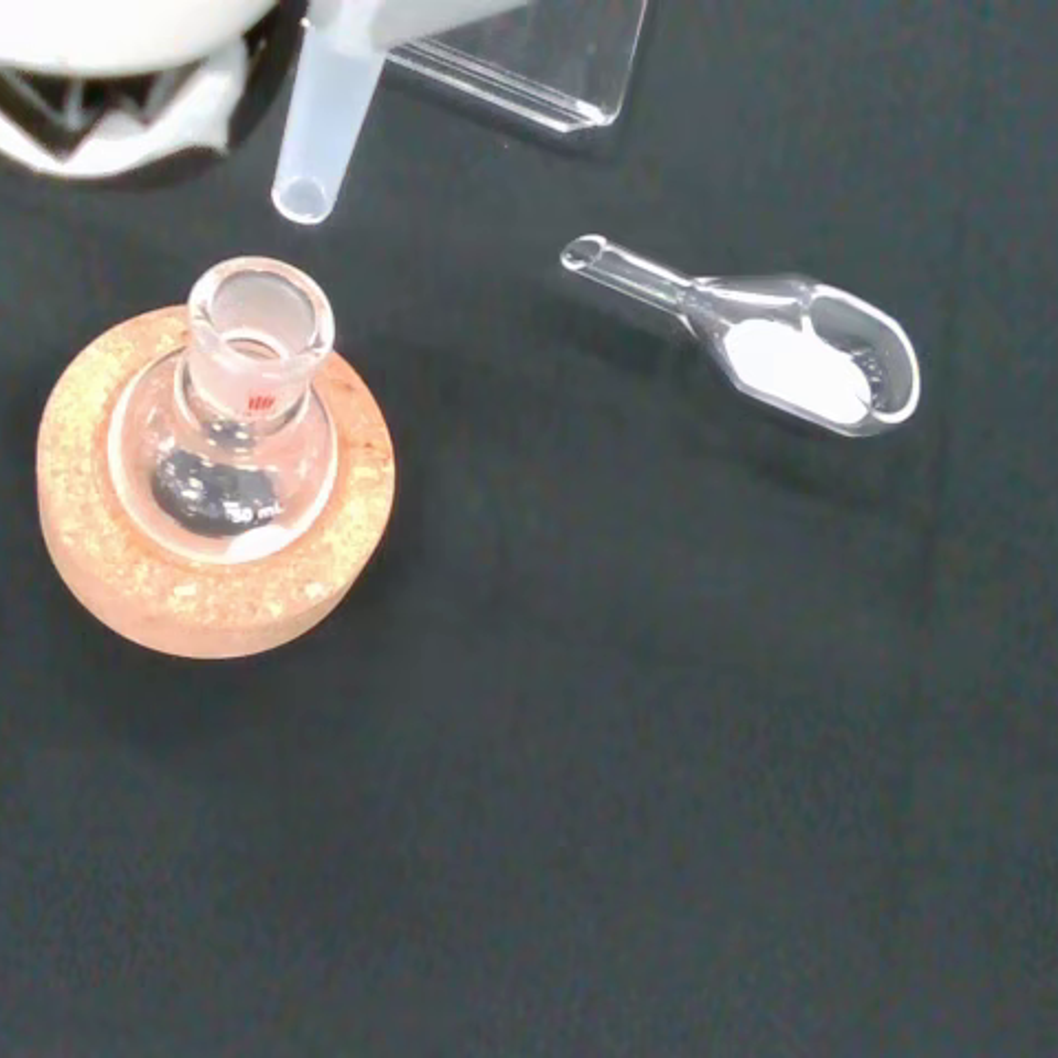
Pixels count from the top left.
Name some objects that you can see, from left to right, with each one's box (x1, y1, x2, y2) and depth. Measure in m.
1. clear glass flask: [108, 258, 337, 564]; 0.272 m
2. clear plastic tray: [390, 0, 648, 137]; 0.400 m
3. glass weighing funnel: [562, 236, 921, 439]; 0.378 m
4. white powder: [723, 320, 871, 425]; 0.378 m

